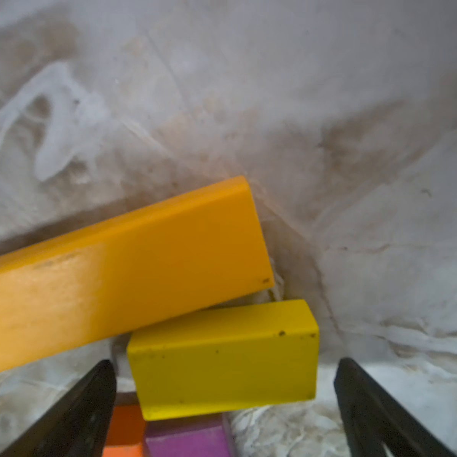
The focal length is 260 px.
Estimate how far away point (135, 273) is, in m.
0.07
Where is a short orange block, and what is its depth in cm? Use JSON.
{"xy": [123, 430], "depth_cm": 9.6}
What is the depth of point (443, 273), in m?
0.09
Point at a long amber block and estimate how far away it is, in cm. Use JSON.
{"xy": [103, 273], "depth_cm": 6.9}
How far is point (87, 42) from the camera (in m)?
0.07
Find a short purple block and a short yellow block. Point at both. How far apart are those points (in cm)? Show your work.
Short purple block: pixel (187, 439), depth ≈ 9.5 cm
Short yellow block: pixel (222, 360), depth ≈ 8.4 cm
Gap across the image ≈ 3.5 cm
Depth gap = 9.5 - 8.4 = 1.1 cm
Straight-line distance = sqrt(gap across the image^2 + depth gap^2) = sqrt(3.5^2 + 1.1^2) = 3.7 cm
